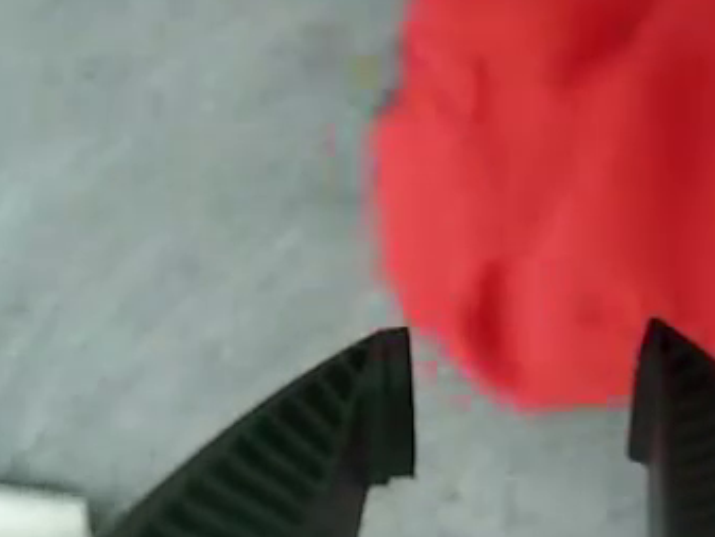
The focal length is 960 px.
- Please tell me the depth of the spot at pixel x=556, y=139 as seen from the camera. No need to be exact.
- It's 22 cm away.
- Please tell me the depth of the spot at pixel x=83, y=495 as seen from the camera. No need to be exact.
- It's 27 cm away.
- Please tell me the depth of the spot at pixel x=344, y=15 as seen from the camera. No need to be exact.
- It's 22 cm away.
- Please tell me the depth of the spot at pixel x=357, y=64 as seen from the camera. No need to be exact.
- It's 22 cm away.
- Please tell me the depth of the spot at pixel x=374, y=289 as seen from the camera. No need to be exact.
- It's 24 cm away.
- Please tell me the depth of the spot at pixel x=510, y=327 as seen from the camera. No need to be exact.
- It's 23 cm away.
